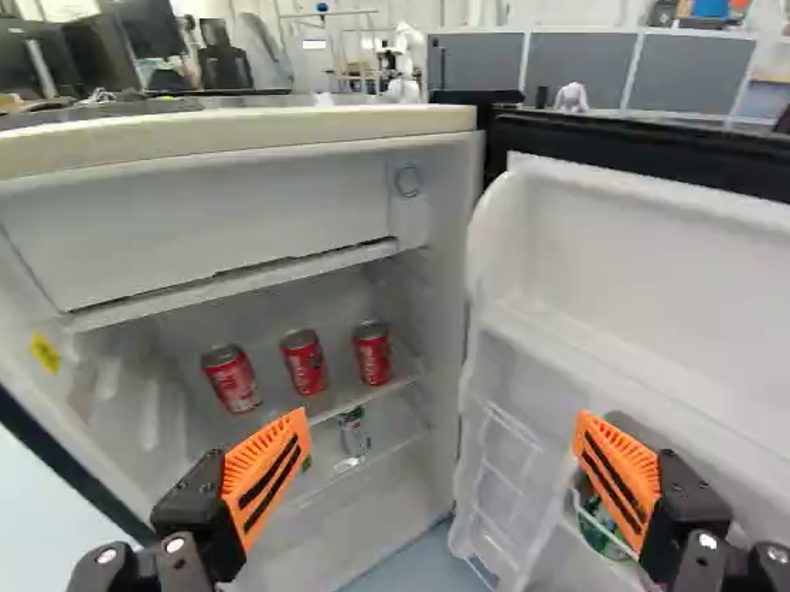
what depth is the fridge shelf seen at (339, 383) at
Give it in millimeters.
617 mm.
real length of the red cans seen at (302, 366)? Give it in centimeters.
11.1 cm.
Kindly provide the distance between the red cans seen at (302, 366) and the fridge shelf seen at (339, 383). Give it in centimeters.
10.2 cm.
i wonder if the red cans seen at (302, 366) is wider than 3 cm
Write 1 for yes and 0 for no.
1
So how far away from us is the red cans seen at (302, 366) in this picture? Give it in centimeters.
52.6 cm.
